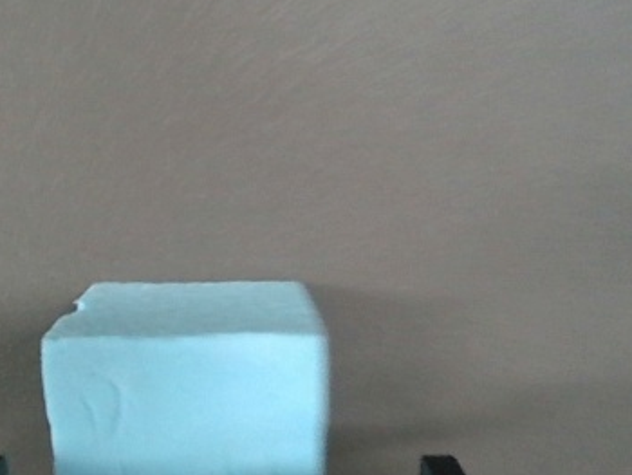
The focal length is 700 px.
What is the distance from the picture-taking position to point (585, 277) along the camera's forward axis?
0.705 ft

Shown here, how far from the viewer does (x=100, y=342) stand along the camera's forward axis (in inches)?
5.40

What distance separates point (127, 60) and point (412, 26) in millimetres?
80

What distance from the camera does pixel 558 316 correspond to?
215 mm

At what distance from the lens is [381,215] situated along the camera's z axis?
8.02 inches

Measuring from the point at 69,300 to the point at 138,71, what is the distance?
0.222ft

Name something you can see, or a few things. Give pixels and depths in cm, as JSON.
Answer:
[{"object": "blue block", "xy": [188, 430], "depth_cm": 14.2}]

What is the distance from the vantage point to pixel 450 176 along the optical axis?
20.5 centimetres

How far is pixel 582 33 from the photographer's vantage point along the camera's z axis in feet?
0.669

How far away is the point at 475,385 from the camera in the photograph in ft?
0.706

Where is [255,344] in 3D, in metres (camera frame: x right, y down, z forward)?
(-0.013, 0.022, 0.142)

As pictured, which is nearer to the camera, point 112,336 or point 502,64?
point 112,336

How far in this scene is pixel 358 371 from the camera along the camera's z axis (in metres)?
0.210

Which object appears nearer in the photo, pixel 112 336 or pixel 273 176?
pixel 112 336

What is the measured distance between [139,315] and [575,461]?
0.476 ft

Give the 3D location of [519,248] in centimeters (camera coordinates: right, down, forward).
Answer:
(5.9, 0.3, 21.1)

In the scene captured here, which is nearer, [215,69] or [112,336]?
[112,336]

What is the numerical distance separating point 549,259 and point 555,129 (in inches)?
1.49
